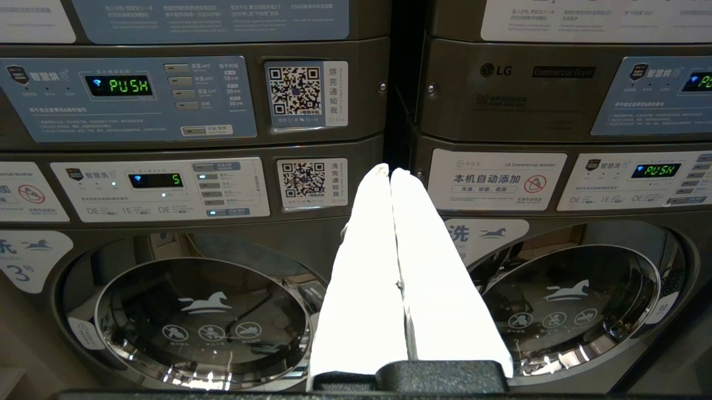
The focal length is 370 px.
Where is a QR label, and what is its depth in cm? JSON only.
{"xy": [312, 178], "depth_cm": 54.5}
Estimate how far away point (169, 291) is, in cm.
69.2
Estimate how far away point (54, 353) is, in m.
0.830
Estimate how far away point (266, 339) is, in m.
0.797
